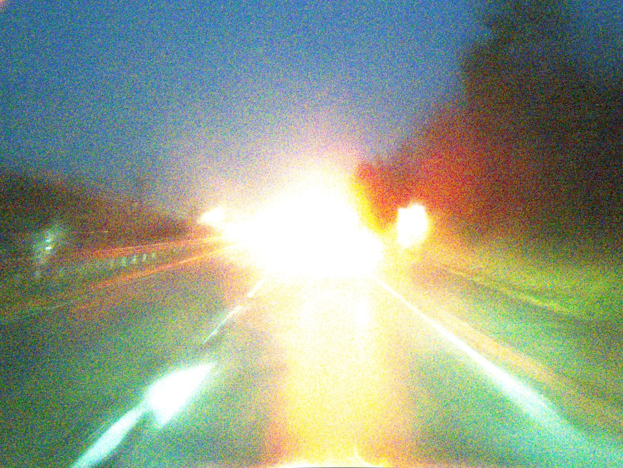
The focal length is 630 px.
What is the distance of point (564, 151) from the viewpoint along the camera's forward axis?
66.7 feet

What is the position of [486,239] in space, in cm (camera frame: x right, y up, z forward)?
(794, -22, 2822)

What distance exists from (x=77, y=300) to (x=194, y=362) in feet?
23.2

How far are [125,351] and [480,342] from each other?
4.56m

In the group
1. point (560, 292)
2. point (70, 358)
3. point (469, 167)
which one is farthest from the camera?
point (469, 167)

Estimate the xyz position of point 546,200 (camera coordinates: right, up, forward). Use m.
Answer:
(8.83, 1.21, 23.25)

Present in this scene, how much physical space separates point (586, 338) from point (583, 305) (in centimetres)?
399

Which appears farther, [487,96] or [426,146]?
[426,146]

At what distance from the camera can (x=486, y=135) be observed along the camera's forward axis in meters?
30.6

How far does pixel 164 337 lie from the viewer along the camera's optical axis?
8782 mm

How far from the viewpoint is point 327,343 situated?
8316 mm

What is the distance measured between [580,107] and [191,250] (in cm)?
2013

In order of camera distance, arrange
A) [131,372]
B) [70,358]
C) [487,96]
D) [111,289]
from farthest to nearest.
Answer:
[487,96] → [111,289] → [70,358] → [131,372]

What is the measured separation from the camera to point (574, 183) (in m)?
20.1

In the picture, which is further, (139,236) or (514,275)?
(139,236)

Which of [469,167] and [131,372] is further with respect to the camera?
[469,167]

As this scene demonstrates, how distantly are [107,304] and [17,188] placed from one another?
27.5 metres

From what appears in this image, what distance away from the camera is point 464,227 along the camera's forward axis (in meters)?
36.7

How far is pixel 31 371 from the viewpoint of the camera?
682cm

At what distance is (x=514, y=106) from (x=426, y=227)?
1606 centimetres

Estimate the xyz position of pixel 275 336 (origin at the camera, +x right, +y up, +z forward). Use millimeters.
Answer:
(-494, -1358, 8810)

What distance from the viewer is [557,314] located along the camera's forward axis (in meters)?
10.5

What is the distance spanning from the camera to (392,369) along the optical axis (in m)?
6.85
